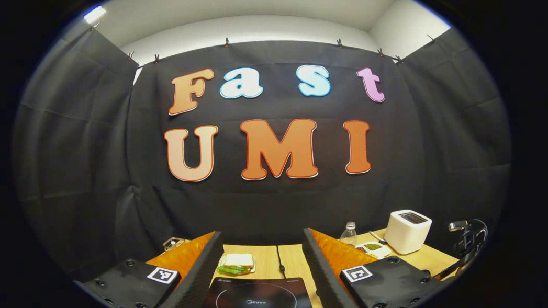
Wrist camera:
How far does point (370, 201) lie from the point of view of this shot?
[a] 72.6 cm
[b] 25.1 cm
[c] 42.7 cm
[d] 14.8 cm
a

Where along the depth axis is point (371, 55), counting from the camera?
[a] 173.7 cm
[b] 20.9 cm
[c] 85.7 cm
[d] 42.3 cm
c

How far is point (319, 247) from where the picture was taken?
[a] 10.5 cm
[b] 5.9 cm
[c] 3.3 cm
a

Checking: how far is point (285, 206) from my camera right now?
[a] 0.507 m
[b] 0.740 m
b

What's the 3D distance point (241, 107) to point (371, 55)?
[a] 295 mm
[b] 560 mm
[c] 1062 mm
c

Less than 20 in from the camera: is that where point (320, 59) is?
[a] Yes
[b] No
b

